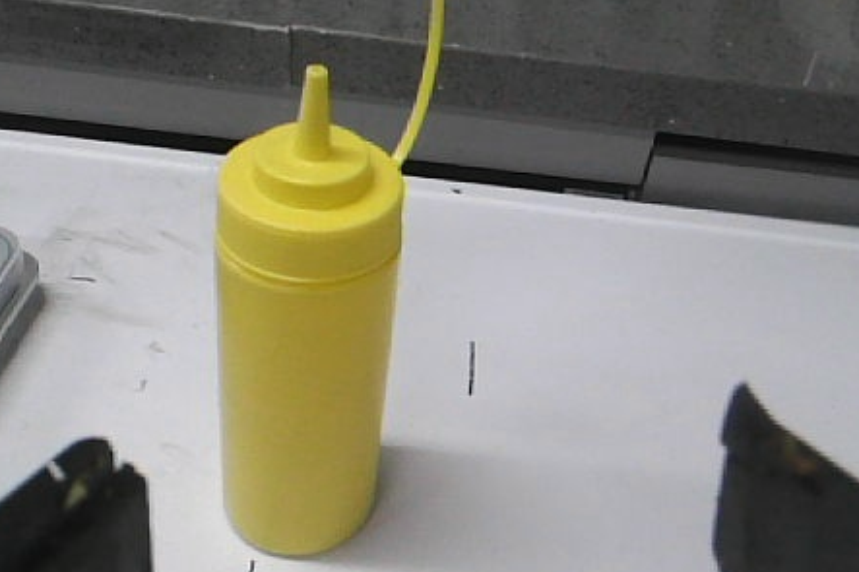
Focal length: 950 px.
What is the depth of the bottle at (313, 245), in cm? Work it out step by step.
Actual size ≈ 5.9 cm
Endpoints: (216, 228), (399, 260)
Size in pixels = √((399 − 216)² + (260 − 228)²) = 186 px
Depth = focal length × actual size / size in pixels = 950 × 5.9 / 186 = 30.1 cm
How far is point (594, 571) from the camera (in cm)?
38.9
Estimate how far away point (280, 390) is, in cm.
32.3
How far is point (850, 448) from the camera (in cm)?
45.5
